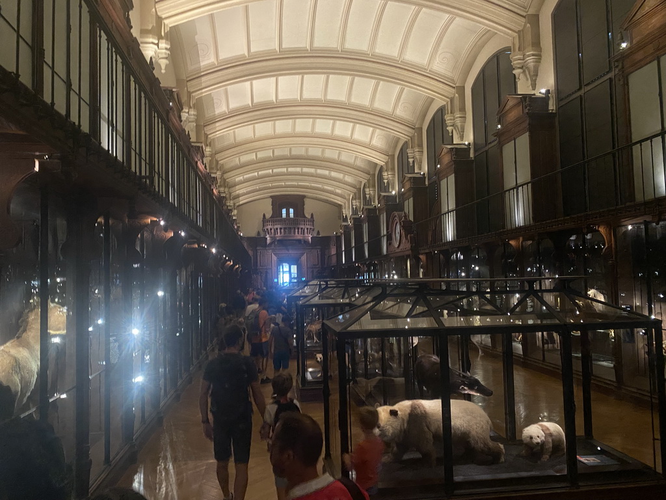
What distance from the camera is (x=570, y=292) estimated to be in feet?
14.0

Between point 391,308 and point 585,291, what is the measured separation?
559 centimetres

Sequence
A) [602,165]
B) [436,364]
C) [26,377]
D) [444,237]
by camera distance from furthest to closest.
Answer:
[444,237], [602,165], [436,364], [26,377]

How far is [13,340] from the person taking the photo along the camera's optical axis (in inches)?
118

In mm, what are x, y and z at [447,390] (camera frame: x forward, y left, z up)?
(3527, -844, -1031)

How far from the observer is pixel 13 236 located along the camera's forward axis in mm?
2262

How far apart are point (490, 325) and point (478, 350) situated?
596 cm

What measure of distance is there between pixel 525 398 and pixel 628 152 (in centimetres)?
436

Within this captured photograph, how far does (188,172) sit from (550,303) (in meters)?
7.25

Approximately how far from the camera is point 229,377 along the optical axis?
375 centimetres

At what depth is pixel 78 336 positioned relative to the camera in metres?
3.89

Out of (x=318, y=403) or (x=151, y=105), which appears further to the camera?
(x=318, y=403)

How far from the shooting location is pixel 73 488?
3.63m

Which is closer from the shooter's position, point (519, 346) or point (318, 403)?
point (318, 403)

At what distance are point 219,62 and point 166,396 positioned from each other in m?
11.4

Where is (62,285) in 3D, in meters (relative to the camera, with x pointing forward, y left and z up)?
(3.71, 2.09, -0.27)

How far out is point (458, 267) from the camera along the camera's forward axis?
44.2 feet

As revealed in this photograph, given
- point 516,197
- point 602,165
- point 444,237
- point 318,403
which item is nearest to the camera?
point 318,403

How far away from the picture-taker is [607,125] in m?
8.91

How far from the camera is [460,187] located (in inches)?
586

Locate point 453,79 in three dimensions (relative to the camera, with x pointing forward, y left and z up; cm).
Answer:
(1574, -396, 558)

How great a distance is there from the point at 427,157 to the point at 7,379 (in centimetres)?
1825

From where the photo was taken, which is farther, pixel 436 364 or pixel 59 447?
pixel 436 364
